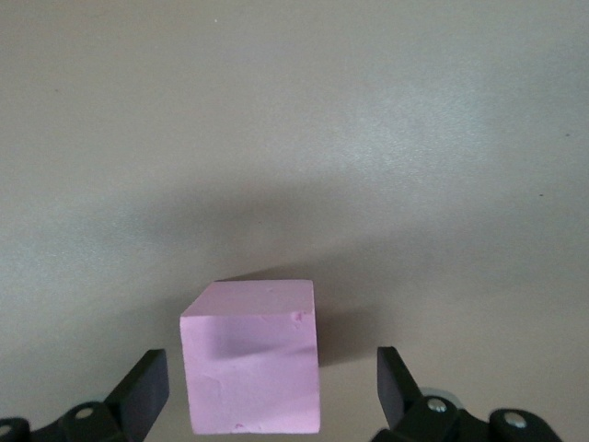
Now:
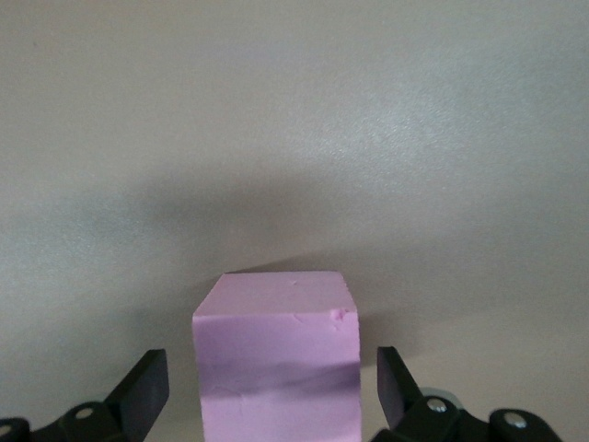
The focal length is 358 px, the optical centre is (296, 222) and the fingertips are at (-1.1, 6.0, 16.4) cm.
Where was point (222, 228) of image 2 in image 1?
[213, 242]
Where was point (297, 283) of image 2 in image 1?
[273, 289]
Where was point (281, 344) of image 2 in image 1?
[252, 340]
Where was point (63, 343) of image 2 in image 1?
[78, 341]
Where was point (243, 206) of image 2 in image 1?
[232, 222]
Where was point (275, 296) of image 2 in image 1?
[251, 300]
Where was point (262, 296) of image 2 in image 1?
[241, 300]
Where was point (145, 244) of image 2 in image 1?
[147, 256]
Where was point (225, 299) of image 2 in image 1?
[209, 303]
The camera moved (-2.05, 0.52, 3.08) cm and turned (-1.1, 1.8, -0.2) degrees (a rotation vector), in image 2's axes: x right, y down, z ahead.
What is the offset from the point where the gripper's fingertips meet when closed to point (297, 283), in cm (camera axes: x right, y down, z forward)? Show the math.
Same point in image 1: (273, 289)
Lens distortion: small
Corrected for the turn = (273, 289) rotated by (1.1, -1.8, 0.2) degrees = (262, 282)
Disparity in x = 262 - 297 = -35 px
Pixels from centre = 262 - 296 = -34 px
Depth = (focal length · move right - pixels from centre · move ahead) / disparity = (358 · (-2.05) - (-34) · 3.08) / (-35) = (-733.9 - (-104.72)) / (-35) = -629.18 / (-35) = 18.0 cm
Right of the camera = (x - centre x) · depth / focal length = (297 - 296) · 18.0 / 358 = 0.1 cm
Down from the camera = (y - centre y) · depth / focal length = (283 - 222) · 18.0 / 358 = 3.1 cm
Offset = (right, down, depth) - fingertips = (0.1, 3.1, 18.0) - (-1.1, 6.0, 16.4) = (1.2, -2.9, 1.6) cm
Would closing now pinch that exact spot? no
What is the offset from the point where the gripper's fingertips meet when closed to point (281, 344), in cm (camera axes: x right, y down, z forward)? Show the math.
Same point in image 1: (252, 340)
Lens distortion: small
Corrected for the turn = (252, 340) rotated by (1.1, -1.8, 0.2) degrees = (240, 333)
Disparity in x = 240 - 281 = -41 px
Pixels from centre = 240 - 296 = -56 px
Depth = (focal length · move right - pixels from centre · move ahead) / disparity = (358 · (-2.05) - (-56) · 3.08) / (-41) = (-733.9 - (-172.48)) / (-41) = -561.42 / (-41) = 13.7 cm
Right of the camera = (x - centre x) · depth / focal length = (281 - 296) · 13.7 / 358 = -0.6 cm
Down from the camera = (y - centre y) · depth / focal length = (344 - 222) · 13.7 / 358 = 4.7 cm
Offset = (right, down, depth) - fingertips = (-0.6, 4.7, 13.7) - (-1.1, 6.0, 16.4) = (0.5, -1.3, -2.7) cm
Would closing now pinch that exact spot? maybe
